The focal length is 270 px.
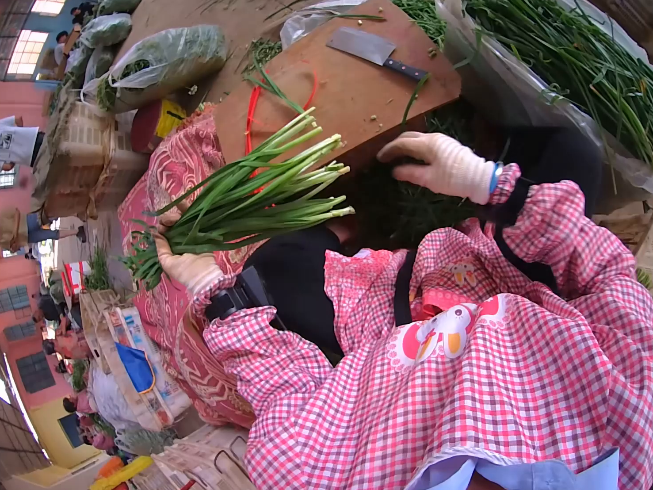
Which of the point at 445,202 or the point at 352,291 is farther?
the point at 445,202

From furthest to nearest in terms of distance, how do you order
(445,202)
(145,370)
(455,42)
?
(145,370) > (445,202) > (455,42)

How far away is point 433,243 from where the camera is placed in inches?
19.83

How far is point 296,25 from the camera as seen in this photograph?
689 mm

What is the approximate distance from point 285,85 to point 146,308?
117.2cm

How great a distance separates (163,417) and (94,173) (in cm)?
134.7

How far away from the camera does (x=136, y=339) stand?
1.096m

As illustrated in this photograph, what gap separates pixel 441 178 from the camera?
0.294 meters

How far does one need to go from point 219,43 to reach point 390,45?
3.200 feet

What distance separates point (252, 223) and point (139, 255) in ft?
0.818

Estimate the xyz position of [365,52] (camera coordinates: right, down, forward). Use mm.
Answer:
(84, -436, 495)

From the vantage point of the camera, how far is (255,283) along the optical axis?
38.4 cm

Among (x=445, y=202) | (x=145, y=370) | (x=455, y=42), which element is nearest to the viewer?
(x=455, y=42)

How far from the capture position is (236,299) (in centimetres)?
37.7

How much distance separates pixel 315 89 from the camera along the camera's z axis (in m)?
0.567

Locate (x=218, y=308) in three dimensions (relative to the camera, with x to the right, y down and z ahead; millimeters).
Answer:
(-158, 91, 367)

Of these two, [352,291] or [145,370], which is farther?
[145,370]

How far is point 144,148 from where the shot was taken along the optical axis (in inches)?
43.88

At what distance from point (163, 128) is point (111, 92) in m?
0.378

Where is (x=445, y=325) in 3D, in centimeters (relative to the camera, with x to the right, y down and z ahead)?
(13.8, 9.3, 28.3)

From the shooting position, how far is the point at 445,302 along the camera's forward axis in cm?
35.4

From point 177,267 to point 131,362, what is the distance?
1079mm

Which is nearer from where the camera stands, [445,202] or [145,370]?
[445,202]
